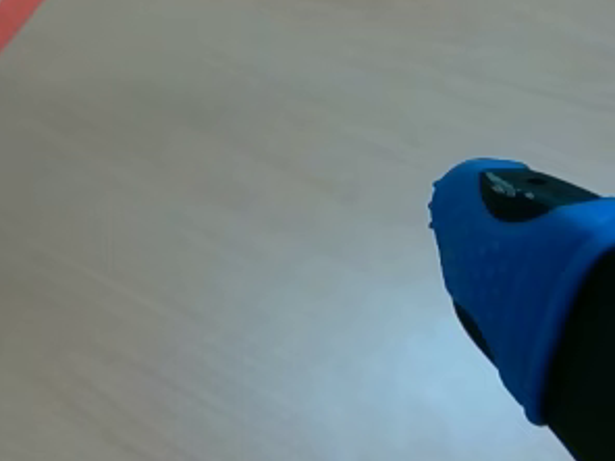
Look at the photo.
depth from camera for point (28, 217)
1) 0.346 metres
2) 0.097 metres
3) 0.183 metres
1
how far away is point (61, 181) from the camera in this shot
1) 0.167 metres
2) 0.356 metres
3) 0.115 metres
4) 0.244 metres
2
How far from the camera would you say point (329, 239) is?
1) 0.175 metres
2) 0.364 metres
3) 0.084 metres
2
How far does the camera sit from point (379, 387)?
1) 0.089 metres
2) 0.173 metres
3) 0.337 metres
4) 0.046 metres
3
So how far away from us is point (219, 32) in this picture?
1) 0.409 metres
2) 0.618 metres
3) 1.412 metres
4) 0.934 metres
1
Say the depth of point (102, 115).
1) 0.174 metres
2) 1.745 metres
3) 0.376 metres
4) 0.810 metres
3
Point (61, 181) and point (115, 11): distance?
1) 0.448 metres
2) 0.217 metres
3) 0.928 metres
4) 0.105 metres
4
